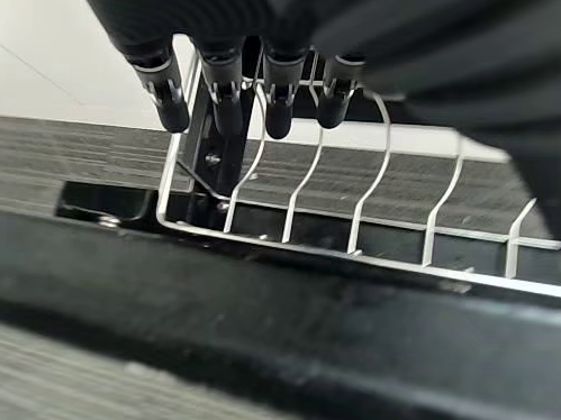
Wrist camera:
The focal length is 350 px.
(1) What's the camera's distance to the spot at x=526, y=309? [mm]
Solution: Roughly 69 millimeters.
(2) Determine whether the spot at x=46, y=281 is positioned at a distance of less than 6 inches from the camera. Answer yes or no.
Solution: Yes.
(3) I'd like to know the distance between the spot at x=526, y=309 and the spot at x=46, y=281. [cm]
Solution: Roughly 11.6 centimeters.
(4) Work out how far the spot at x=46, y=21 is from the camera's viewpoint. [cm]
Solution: Roughly 39.6 centimeters.
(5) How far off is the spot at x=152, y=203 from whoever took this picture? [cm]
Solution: Roughly 19.4 centimeters.
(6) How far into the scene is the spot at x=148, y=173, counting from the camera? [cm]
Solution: Roughly 73.4 centimeters.
